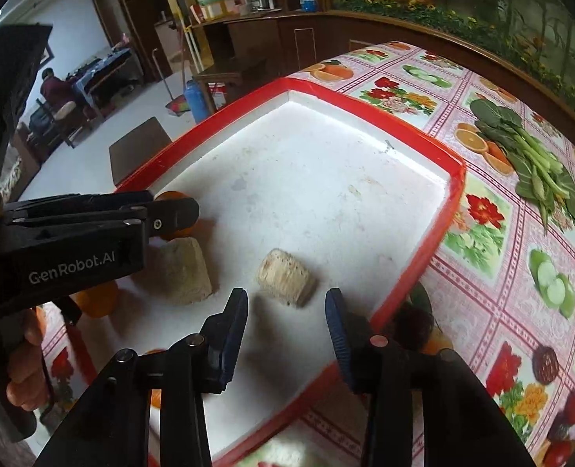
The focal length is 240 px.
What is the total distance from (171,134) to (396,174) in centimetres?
188.0

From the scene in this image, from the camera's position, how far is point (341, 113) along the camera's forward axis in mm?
206

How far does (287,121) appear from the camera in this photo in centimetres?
22.2

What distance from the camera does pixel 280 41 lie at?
979 millimetres

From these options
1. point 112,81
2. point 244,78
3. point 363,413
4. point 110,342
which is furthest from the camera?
point 112,81

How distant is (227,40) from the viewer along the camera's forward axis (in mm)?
1309

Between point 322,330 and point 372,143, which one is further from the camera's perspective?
point 372,143

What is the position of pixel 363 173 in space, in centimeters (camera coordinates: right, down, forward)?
(6.0, -4.7, 17.9)

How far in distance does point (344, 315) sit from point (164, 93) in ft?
9.63

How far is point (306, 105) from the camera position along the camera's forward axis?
0.23 metres

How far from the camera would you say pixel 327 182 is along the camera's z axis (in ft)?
0.58

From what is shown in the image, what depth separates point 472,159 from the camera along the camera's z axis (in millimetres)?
182

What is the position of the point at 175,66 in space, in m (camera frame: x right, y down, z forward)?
(-1.638, -2.461, 2.619)

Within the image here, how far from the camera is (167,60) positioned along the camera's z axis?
2.40 meters

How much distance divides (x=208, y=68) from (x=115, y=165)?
0.87 metres

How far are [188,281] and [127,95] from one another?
3797 millimetres

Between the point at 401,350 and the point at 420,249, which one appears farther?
the point at 420,249

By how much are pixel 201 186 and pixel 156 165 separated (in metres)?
0.05

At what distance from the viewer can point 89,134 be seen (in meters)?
2.08

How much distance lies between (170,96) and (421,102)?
2.58 m

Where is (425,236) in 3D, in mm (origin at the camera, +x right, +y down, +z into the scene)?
(92, 2, 143)

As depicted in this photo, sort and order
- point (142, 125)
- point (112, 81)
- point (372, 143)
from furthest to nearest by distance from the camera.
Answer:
point (112, 81) > point (142, 125) > point (372, 143)

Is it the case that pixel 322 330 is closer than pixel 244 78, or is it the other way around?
pixel 322 330
